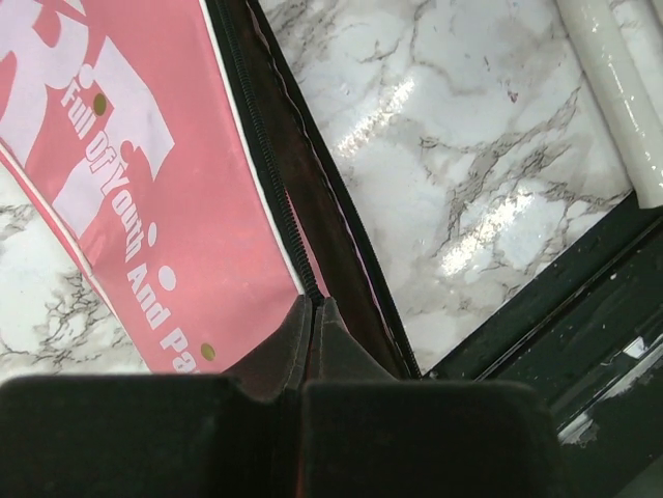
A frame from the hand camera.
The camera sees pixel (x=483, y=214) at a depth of eleven inches.
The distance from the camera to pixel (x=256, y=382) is three inches.
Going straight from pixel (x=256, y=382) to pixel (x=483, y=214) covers ten inches.
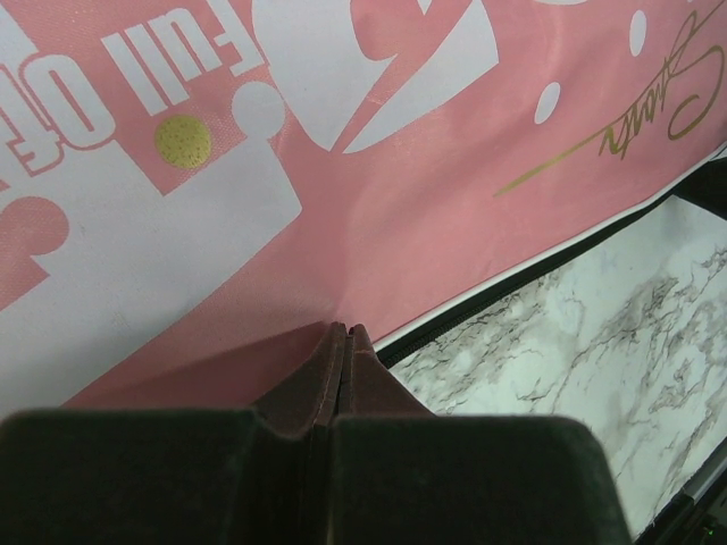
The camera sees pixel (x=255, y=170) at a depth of five inches.
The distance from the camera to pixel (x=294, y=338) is six inches.
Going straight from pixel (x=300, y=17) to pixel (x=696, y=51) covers nine inches.
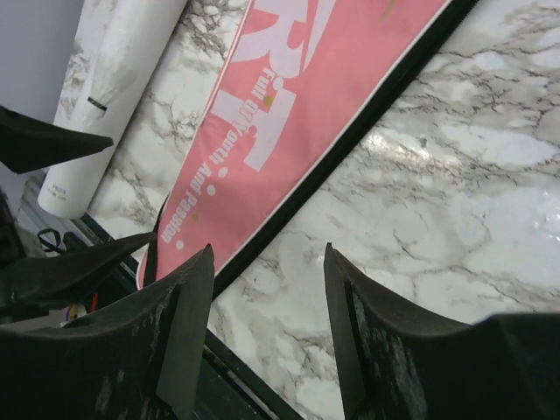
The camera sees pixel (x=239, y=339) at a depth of fifteen inches.
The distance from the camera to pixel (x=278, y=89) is thirteen inches.
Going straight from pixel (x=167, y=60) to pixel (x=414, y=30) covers thirteen inches.
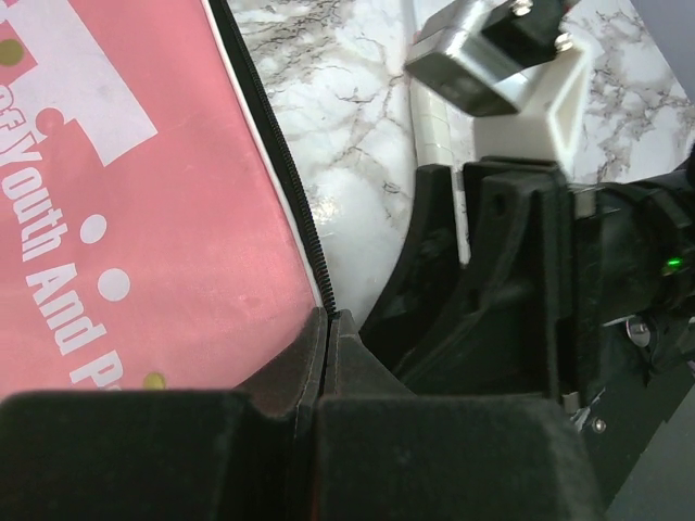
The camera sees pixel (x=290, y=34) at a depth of twelve inches.
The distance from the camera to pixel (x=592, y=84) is eighteen inches.
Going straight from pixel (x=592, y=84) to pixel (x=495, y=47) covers fifteen inches.
